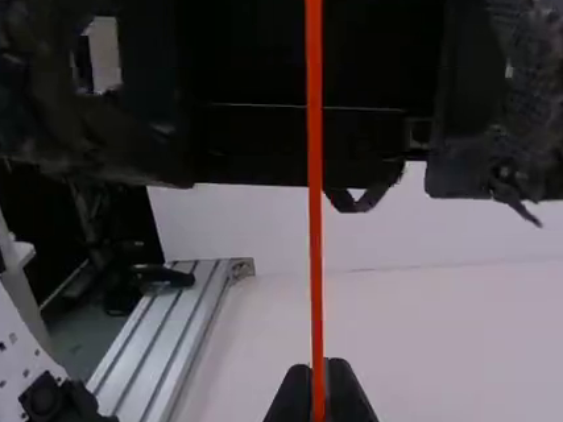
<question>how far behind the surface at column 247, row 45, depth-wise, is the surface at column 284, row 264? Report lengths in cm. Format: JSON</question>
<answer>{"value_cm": 77.6}</answer>
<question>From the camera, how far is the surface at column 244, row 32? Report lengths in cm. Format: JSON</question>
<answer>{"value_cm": 12.4}</answer>
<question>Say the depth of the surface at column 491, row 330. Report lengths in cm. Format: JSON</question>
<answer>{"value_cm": 70.0}</answer>
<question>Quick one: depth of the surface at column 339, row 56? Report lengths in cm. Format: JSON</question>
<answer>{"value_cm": 12.4}</answer>
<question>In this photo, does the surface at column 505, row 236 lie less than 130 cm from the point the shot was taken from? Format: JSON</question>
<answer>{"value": true}</answer>
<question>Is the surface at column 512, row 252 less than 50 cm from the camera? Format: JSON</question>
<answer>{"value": false}</answer>
